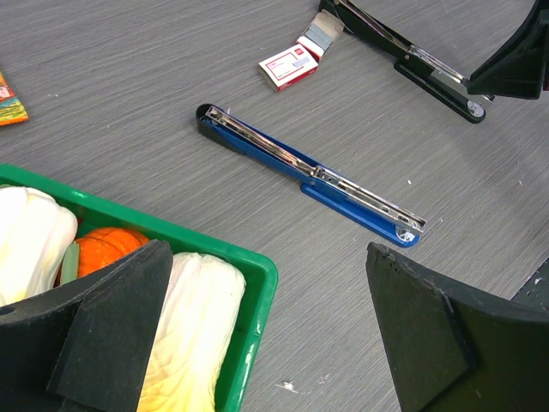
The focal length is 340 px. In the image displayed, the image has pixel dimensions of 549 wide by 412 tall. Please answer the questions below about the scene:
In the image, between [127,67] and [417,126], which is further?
[417,126]

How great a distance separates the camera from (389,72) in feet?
1.552

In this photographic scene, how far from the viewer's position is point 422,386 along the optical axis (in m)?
0.095

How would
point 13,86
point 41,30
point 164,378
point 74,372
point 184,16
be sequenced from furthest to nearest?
point 184,16 → point 41,30 → point 13,86 → point 164,378 → point 74,372

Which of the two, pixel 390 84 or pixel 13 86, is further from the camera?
pixel 390 84

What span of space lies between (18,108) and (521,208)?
2.007 feet

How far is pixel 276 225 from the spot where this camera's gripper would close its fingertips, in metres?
0.215

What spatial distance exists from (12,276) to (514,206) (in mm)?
555

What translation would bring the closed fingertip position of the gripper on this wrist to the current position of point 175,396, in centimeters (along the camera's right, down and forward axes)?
(-6.3, 10.7, 7.1)

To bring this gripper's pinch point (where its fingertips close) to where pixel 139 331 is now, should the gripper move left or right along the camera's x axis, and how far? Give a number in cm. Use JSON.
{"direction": "left", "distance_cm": 4.3}

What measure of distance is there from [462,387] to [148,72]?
0.404m

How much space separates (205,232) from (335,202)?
0.148 meters

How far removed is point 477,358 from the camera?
7.0 centimetres

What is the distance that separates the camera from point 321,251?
36.9cm

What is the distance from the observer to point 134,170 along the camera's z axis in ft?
1.123

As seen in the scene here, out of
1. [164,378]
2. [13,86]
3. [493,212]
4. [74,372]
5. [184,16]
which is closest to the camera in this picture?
[74,372]

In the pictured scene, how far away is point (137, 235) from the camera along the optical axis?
0.897 feet

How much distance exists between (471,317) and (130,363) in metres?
0.099

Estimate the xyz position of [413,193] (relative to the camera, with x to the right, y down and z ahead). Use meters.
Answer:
(0.173, -0.018, 0.423)

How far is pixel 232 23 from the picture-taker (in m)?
0.428

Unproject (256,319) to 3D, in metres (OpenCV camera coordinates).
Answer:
(-0.015, 0.091, 0.273)

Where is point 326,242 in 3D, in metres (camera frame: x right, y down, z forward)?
(0.057, 0.038, 0.374)

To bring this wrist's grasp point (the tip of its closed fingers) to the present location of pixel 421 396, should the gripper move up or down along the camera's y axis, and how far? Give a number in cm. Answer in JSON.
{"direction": "down", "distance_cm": 3.6}

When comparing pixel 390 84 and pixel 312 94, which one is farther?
pixel 390 84

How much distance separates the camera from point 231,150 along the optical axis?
14.81 inches

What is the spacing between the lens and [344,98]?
1.440 ft

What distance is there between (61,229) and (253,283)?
153 millimetres
